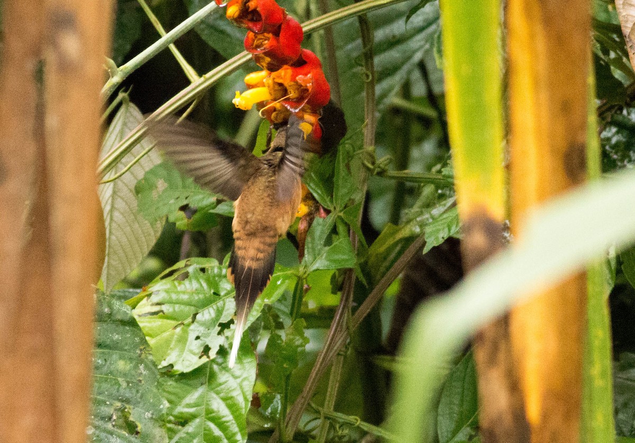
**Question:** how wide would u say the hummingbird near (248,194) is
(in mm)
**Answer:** around 51mm

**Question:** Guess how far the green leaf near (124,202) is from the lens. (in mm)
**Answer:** around 583mm

